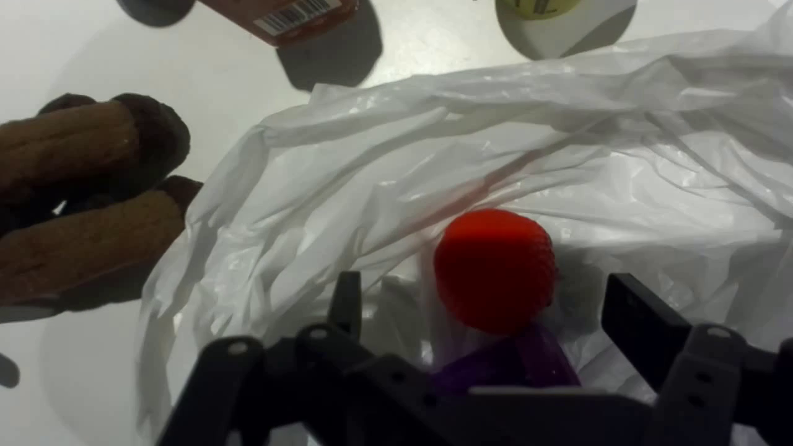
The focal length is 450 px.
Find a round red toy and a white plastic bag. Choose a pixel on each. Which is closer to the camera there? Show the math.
Round red toy: at (494, 253), depth ≈ 15.3 cm
White plastic bag: at (621, 141), depth ≈ 17.5 cm
Compare the depths: 15.3 < 17.5
Closer: round red toy
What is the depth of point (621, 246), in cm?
17.9
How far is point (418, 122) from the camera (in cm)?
15.4
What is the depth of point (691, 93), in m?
0.136
